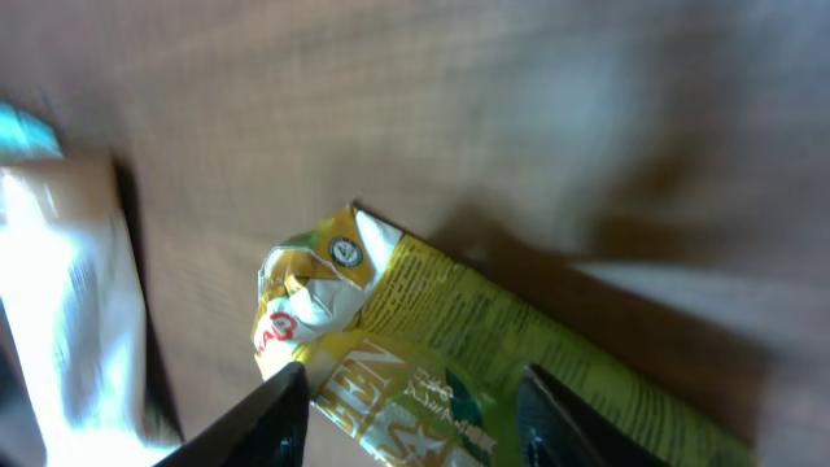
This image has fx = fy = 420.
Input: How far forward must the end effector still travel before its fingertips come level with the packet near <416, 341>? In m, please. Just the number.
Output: 0.015
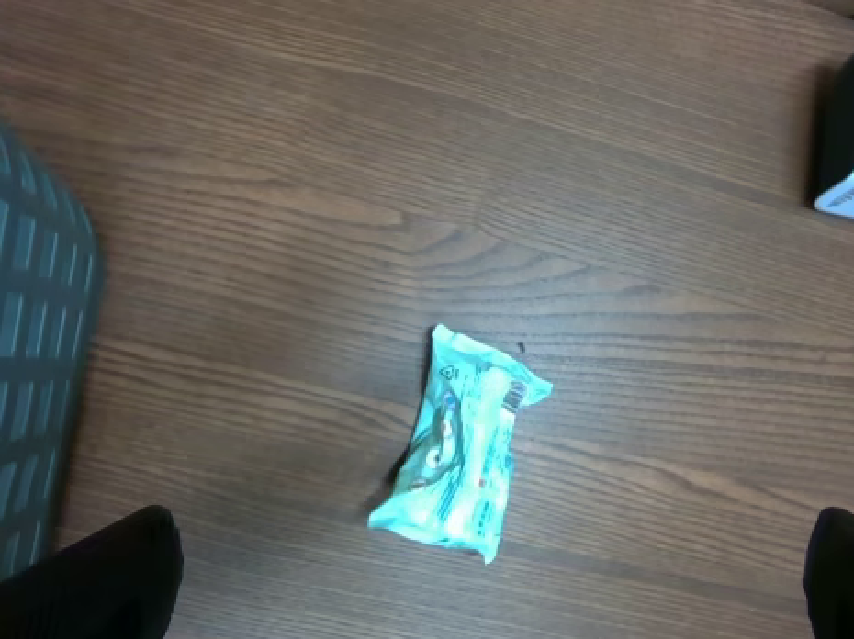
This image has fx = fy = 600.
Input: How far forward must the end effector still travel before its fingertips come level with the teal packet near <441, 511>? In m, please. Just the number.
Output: 0.195
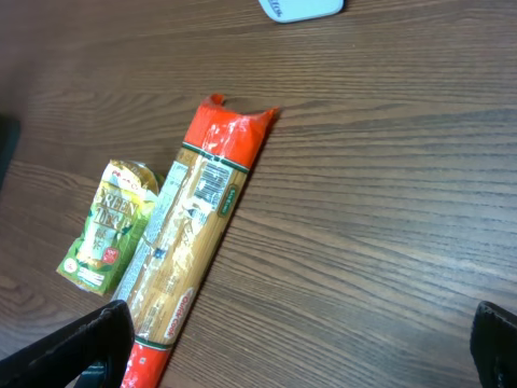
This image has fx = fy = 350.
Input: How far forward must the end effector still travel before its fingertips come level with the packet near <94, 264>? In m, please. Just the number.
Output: 0.209
